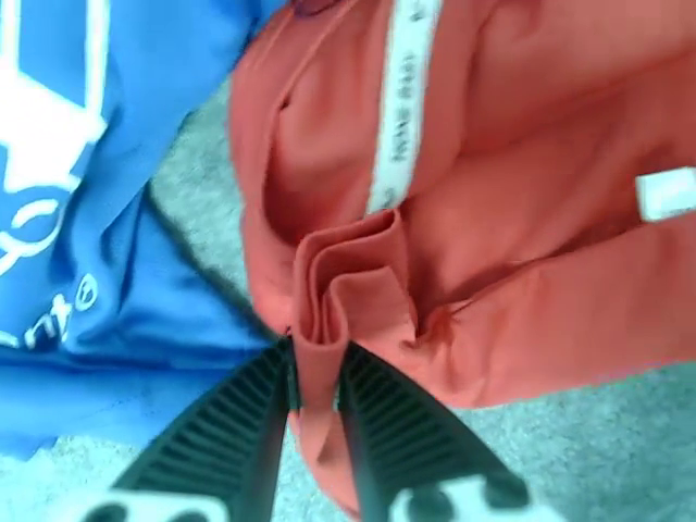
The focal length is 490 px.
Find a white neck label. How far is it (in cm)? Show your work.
Position in the image: (666, 193)
Endpoints: (664, 172), (673, 217)
Span in pixels = √((673 - 664)² + (217 - 172)²) = 46 px
Physical span ≈ 1.5 cm
Depth = focal length × physical span / span in pixels = 490 × 1.5 / 46 = 16.0 cm
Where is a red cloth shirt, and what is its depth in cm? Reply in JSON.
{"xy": [511, 282], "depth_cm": 16.3}
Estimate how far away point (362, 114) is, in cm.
12.8
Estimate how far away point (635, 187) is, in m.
0.160
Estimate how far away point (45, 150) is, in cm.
13.5
